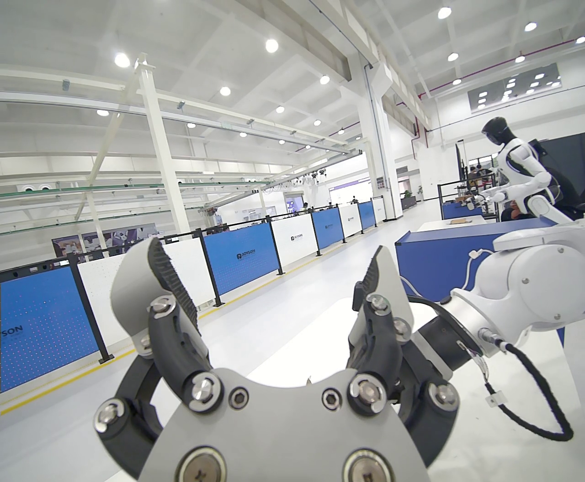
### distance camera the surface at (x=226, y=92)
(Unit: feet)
19.3 feet

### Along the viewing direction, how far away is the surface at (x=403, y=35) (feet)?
20.1 feet

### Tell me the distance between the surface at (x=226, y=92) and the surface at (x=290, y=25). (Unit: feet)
7.4 feet

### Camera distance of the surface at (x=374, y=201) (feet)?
23.5 feet

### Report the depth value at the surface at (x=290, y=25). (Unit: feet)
16.1 feet

